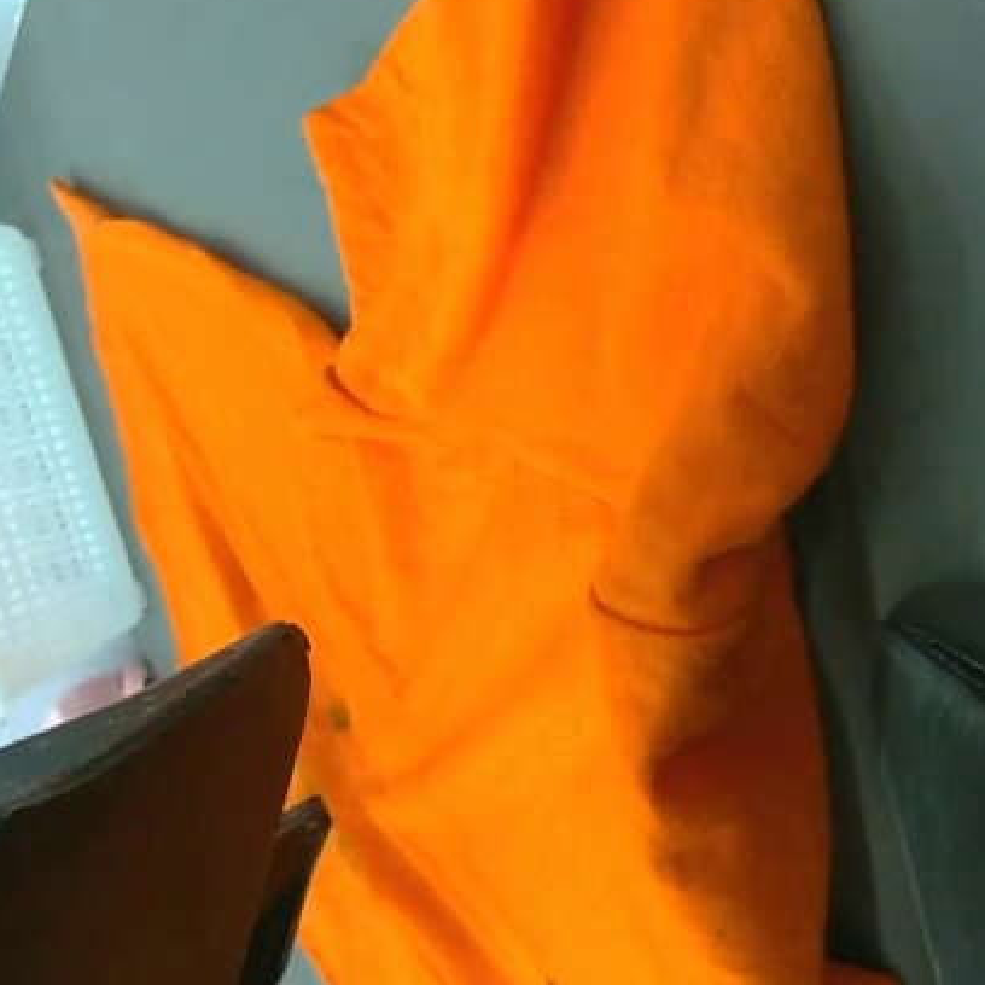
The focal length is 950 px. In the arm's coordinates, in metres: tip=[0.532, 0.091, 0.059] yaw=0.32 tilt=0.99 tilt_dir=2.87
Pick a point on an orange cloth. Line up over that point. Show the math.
Orange cloth: at (510, 498)
Spot straight below the gripper: (737, 581)
Error right in the image ≈ -0.071 m
Error up in the image ≈ -0.006 m, ignoring height (the point only appears above the landing spot because of the viewpoint)
Image right, in the arm's axes = (cos(yaw), sin(yaw)) = (cos(0.32), sin(0.32)) = (0.949, 0.315)
Image up, in the arm's axes = (-sin(yaw), cos(yaw)) = (-0.315, 0.949)
Move = error right × image right + error up × image up = -0.071 × (0.949, 0.315) + (-0.006) × (-0.315, 0.949) = (-0.065, -0.028) m
Target = tip + move = (0.532, 0.091) + (-0.065, -0.028) = (0.467, 0.063) m
Length of the move = √((-0.065)² + (-0.028)²) = 0.071 m
Lined up to begin with (within 0.02 m)? 0.071 ≥ 0.02, so no
